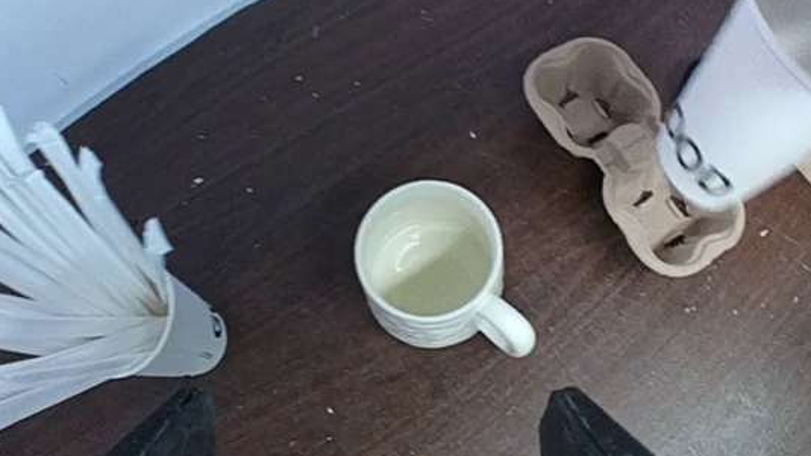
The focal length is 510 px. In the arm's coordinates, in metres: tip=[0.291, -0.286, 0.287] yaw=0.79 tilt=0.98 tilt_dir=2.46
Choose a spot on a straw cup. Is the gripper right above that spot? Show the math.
Straw cup: pixel (73, 276)
Spot straight below the gripper: (436, 428)
Error right in the image ≈ -0.215 m
Error up in the image ≈ 0.073 m
Image right, in the arm's axes = (cos(yaw), sin(yaw)) = (cos(0.79), sin(0.79)) = (0.704, 0.710)
Image up, in the arm's axes = (-sin(yaw), cos(yaw)) = (-0.710, 0.704)
Move = error right · image right + error up · image up = -0.215 · (0.704, 0.710) + 0.073 · (-0.710, 0.704) = (-0.203, -0.101) m
Goal = tip + move = (0.291, -0.286) + (-0.203, -0.101) = (0.088, -0.387) m
Distance to move = √((-0.203)² + (-0.101)²) = 0.227 m
Lined up (within 0.02 m)? 0.227 ≥ 0.02, so no
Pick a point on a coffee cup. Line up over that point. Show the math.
Coffee cup: pixel (755, 96)
Spot straight below the gripper: (436, 428)
Error right in the image ≈ 0.159 m
Error up in the image ≈ 0.115 m
Image right, in the arm's axes = (cos(yaw), sin(yaw)) = (cos(0.79), sin(0.79)) = (0.704, 0.710)
Image up, in the arm's axes = (-sin(yaw), cos(yaw)) = (-0.710, 0.704)
Move = error right · image right + error up · image up = 0.159 · (0.704, 0.710) + 0.115 · (-0.710, 0.704) = (0.030, 0.194) m
Goal = tip + move = (0.291, -0.286) + (0.030, 0.194) = (0.321, -0.092) m
Distance to move = √(0.030² + 0.194²) = 0.196 m
Lined up before the move (within 0.02 m)? 0.196 ≥ 0.02, so no
